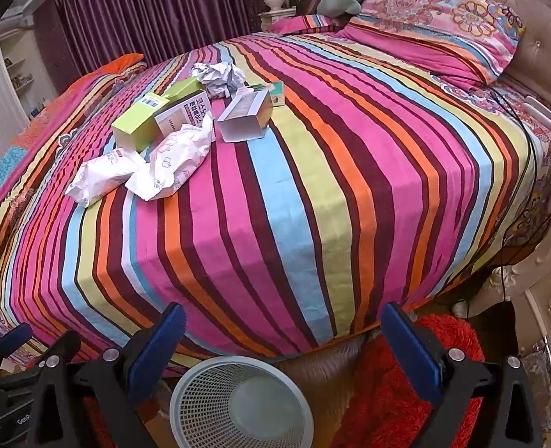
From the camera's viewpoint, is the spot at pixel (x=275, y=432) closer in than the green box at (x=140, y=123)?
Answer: no
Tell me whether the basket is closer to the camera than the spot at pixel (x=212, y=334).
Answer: no
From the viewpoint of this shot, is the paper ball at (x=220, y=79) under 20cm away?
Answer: no
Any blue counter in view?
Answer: no
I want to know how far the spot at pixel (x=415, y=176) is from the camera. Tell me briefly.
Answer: The camera is separated from the spot at pixel (x=415, y=176) by 19.5cm.
